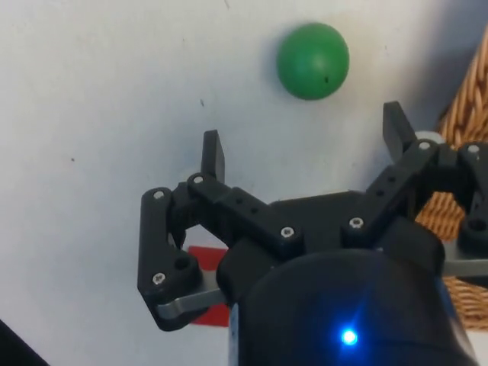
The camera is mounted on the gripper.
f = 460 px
Q1. Could you tell me whether the green ball would fit into a gap 30 mm wide? Reply YES or NO.
A1. NO

Q2. How far is the wicker basket from where the picture was taken? Roughly is fine.
A2. 262 mm

Q3. how far away is the green ball from the camera in this shot
Roughly is fine.
A3. 261 mm

